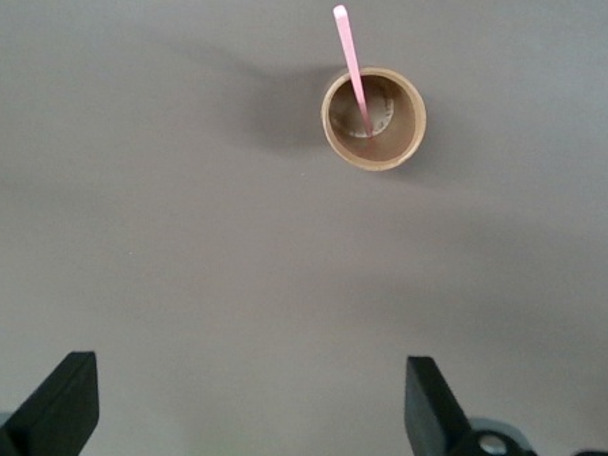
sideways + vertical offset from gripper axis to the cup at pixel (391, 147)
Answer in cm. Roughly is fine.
10 centimetres to the right, 5 centimetres up
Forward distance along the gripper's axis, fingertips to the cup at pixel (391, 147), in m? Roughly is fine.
approx. 0.30 metres
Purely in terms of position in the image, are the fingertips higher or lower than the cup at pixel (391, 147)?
lower
